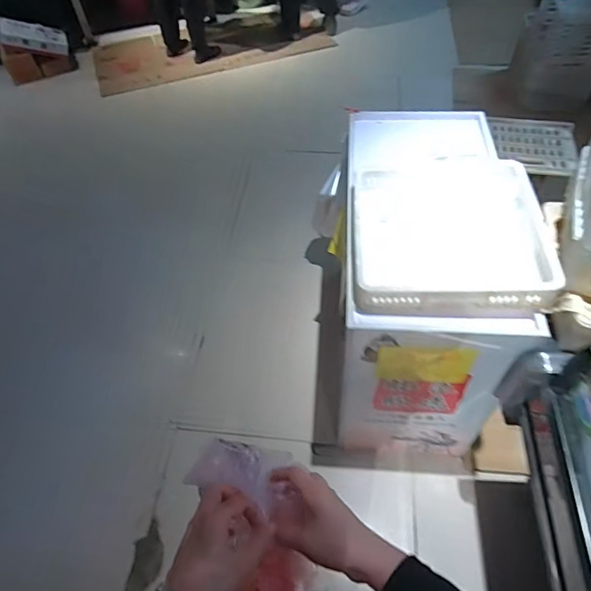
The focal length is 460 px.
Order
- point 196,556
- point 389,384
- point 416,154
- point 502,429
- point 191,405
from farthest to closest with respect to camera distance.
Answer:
point 191,405 > point 502,429 > point 416,154 > point 389,384 > point 196,556

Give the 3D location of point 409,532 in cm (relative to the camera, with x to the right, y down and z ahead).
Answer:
(33.1, 68.8, 134.4)

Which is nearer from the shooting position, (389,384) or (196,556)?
(196,556)

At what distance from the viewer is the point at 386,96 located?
8.897 ft

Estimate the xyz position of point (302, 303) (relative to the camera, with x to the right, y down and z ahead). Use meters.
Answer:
(0.027, 0.032, 1.861)

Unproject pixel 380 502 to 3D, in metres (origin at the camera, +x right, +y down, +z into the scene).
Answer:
(0.260, 0.629, 1.408)

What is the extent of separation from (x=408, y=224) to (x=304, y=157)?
4.320ft

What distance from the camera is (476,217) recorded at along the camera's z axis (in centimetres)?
110.2

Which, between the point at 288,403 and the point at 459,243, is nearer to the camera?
the point at 459,243

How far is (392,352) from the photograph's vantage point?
1.012 metres

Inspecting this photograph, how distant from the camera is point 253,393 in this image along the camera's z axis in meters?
1.658

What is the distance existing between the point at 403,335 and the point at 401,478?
2.268 feet

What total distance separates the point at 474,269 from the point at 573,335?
0.482 metres

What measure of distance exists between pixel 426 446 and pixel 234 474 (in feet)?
3.468

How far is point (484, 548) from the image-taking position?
131.0 centimetres

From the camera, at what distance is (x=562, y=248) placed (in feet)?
4.230

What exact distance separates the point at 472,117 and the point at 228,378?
117.4 centimetres

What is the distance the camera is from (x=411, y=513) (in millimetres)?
1374

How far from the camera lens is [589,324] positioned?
122.0 centimetres

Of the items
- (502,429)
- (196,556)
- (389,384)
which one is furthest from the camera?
(502,429)

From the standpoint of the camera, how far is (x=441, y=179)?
1.157 metres

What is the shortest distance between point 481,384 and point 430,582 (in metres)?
0.565

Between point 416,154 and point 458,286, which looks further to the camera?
point 416,154
